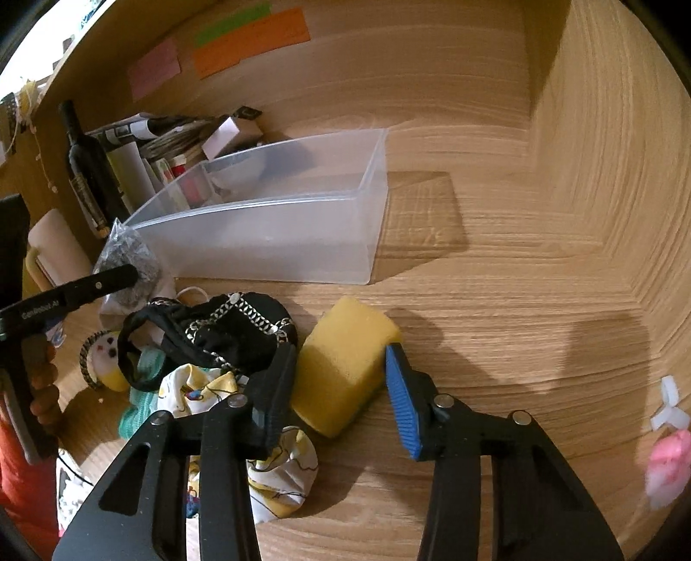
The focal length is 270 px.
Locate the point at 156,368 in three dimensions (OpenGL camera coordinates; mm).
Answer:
(-110, -49, -127)

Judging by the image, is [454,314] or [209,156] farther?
[209,156]

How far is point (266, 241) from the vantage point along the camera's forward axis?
0.586 feet

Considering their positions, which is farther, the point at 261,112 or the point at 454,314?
the point at 261,112

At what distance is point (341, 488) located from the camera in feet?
0.309

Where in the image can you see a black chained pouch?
(233, 332)

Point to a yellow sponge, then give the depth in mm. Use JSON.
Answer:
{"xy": [346, 367], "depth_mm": 110}

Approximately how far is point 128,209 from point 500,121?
0.584 meters

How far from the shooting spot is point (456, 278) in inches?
6.84

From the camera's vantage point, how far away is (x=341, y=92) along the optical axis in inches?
12.59

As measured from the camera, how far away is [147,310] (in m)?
0.130

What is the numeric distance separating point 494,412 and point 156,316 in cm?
18.5

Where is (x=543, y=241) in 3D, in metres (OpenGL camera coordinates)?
(0.178, 0.039, -0.181)

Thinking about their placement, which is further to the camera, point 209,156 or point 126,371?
point 209,156

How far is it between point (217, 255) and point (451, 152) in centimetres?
36.1

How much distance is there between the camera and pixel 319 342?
4.65 inches

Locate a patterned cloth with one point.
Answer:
(277,458)

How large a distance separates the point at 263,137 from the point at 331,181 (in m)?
0.195

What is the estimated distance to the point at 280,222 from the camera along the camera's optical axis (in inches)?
6.40

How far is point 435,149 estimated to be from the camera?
356mm
